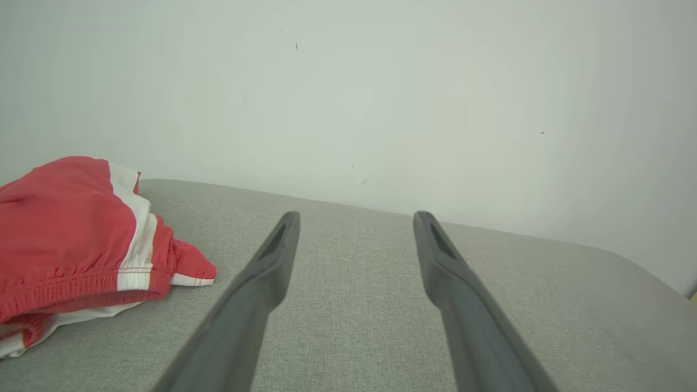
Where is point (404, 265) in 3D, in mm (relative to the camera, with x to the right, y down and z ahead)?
(72, 89, 364)

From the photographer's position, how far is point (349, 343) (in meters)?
0.254

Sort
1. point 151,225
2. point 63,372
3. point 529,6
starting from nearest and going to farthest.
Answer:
1. point 63,372
2. point 151,225
3. point 529,6

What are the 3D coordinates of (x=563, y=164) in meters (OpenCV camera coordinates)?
(0.484, -0.071, 0.632)

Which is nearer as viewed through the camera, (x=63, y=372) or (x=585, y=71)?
(x=63, y=372)

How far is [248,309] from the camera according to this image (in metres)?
0.069

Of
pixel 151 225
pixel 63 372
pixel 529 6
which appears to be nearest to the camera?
pixel 63 372

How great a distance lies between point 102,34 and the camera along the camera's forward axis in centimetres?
47.4

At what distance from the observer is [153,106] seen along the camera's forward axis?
532mm

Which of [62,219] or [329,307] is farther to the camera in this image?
[329,307]

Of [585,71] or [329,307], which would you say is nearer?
[329,307]

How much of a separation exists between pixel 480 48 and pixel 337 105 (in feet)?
0.925

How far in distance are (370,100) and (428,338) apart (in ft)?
1.430

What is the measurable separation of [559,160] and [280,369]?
698 millimetres

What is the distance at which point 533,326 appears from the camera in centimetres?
32.2

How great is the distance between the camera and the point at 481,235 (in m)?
0.510

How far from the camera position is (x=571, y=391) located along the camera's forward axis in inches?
10.17

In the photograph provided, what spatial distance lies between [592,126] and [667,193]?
11.80 inches

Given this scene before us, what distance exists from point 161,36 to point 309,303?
1.663 ft

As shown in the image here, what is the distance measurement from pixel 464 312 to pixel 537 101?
0.649 meters

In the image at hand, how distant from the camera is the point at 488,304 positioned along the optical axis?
74mm

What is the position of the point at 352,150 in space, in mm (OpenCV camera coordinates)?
(9, -93, 600)

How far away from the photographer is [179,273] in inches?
10.16
